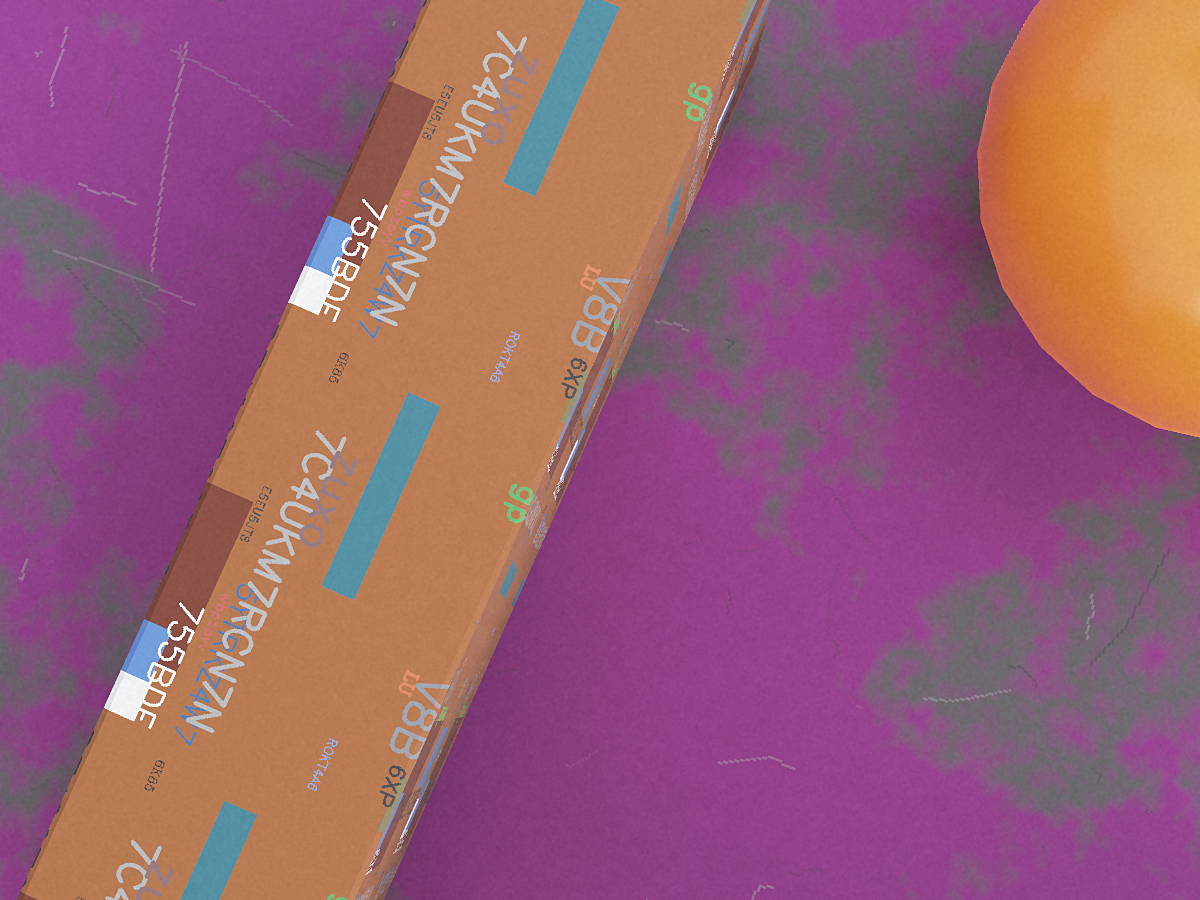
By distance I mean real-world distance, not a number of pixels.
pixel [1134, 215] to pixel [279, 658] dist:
5.1in
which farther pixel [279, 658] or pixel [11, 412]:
pixel [11, 412]
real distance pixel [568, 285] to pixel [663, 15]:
1.5in
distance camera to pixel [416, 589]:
14.6in
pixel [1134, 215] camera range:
15.6in
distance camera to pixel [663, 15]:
14.9in
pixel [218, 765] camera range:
14.5in
